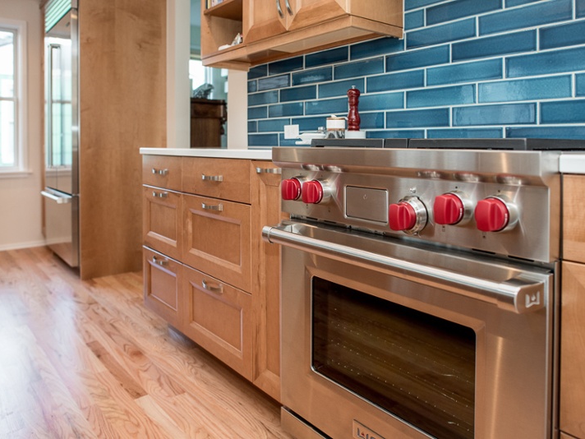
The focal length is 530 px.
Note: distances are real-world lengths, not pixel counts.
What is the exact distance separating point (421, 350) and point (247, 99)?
6.10 feet

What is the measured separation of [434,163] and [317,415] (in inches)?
31.4

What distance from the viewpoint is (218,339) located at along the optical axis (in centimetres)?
201

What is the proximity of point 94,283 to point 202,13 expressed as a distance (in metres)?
1.95

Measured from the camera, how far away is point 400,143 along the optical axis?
131cm

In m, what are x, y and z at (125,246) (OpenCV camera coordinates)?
(-1.20, 0.19, 3.79)

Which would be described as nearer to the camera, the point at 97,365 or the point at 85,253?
the point at 97,365

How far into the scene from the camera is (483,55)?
1599 millimetres

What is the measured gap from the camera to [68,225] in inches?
148

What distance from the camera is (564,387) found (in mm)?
898

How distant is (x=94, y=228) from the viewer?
3647mm

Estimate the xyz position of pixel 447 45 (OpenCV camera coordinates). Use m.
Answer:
(0.50, -0.56, 1.70)

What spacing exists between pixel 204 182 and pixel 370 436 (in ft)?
3.65

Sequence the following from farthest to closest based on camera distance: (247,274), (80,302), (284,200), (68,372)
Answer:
(80,302) → (68,372) → (247,274) → (284,200)

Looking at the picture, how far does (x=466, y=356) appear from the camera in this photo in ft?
3.42

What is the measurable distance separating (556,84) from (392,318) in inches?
31.5

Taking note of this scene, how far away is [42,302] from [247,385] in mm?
1706

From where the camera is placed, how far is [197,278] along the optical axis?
2103 millimetres

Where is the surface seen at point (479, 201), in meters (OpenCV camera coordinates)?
(0.33, -0.03, 0.93)

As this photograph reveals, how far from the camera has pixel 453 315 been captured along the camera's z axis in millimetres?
1045

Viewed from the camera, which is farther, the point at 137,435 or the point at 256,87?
the point at 256,87

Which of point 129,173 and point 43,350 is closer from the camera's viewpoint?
point 43,350

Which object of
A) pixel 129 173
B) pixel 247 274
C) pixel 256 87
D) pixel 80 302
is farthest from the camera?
pixel 129 173
